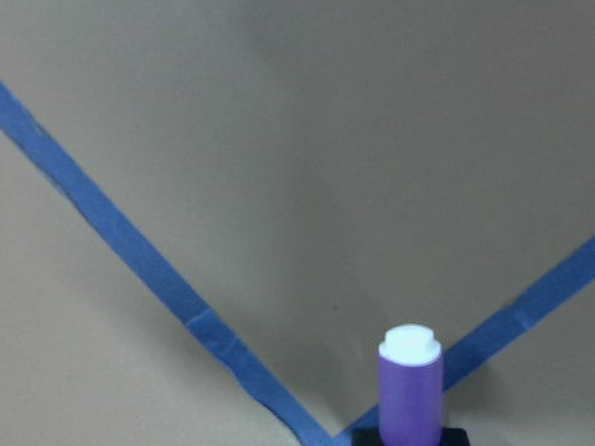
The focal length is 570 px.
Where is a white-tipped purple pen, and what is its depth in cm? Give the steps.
Position in the image: (412, 362)
Edge pixels: (382, 439), (439, 439)
Size in pixels = 439 − 382 = 57 px
Actual size ≈ 1.5 cm
Depth = focal length × actual size / size in pixels = 570 × 1.5 / 57 = 15.0 cm
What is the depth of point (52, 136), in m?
0.160
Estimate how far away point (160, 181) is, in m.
0.161
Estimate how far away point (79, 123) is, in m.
0.159
